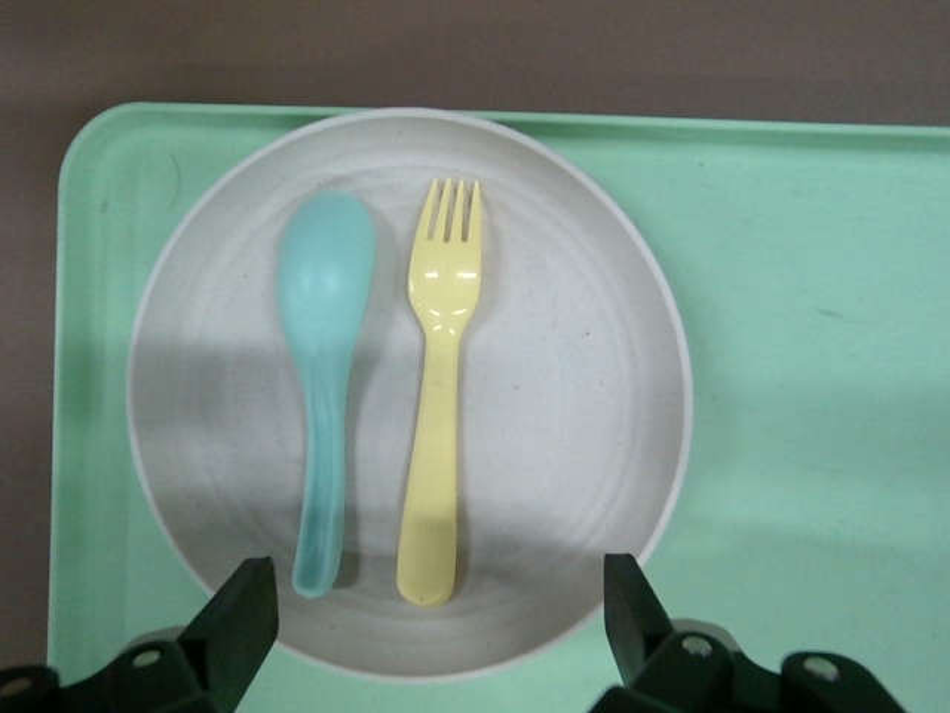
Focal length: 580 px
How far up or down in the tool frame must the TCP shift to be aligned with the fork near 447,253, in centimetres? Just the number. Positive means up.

9.2

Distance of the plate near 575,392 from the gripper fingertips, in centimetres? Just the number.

8.1

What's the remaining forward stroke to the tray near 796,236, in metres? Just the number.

0.049

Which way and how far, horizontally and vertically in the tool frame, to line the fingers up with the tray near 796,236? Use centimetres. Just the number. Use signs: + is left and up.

[-12.4, 9.8]

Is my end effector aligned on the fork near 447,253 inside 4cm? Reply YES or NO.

NO

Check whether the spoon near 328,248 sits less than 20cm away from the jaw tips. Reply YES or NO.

YES

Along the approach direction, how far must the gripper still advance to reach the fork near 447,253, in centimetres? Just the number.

4.8

